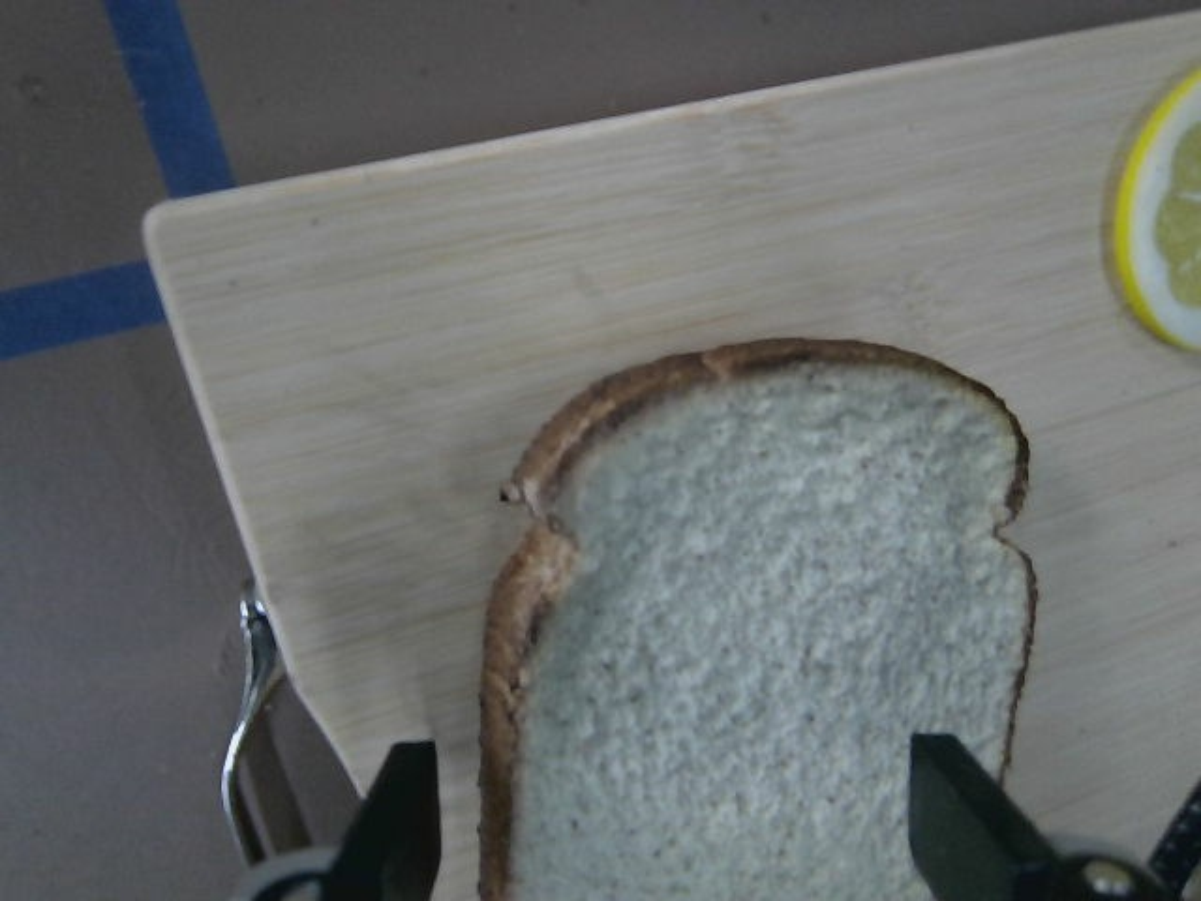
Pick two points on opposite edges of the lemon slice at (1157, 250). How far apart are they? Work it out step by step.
Actual size ≈ 4.4 cm
Edges: (1157, 107), (1157, 333)
Size in pixels = 333 − 107 = 226 px
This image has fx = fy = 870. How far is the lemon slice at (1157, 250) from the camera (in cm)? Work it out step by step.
Distance from the camera = focal length × actual size / size in pixels = 870 × 4.4 / 226 = 16.9 cm
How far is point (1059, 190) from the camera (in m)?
0.164
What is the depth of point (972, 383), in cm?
15.3
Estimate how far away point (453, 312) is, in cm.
13.7
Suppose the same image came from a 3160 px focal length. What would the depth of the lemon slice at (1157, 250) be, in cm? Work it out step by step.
Distance from the camera = focal length × actual size / size in pixels = 3160 × 4.4 / 226 = 61.5 cm
